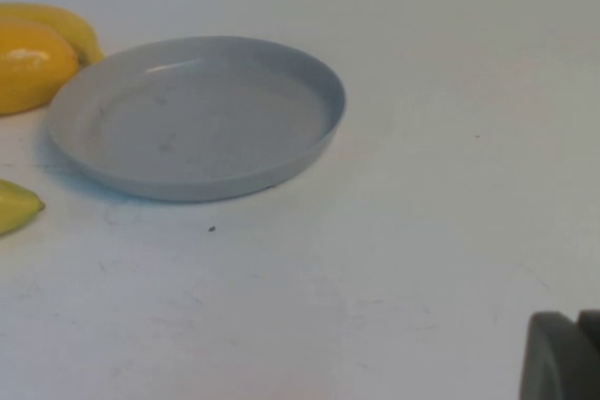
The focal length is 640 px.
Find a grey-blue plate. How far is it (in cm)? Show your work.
Location: (201, 115)
Endpoints: (48, 134), (344, 105)
Size in pixels = sqrt((344 - 48)^2 + (134 - 105)^2) = 297 px
Actual size: about 19.1 cm
Distance = focal length * actual size / size in pixels = 640 * 19.1 / 297 = 41.2 cm
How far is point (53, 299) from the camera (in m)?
0.319
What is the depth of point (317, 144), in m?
0.392
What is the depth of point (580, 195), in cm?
39.0
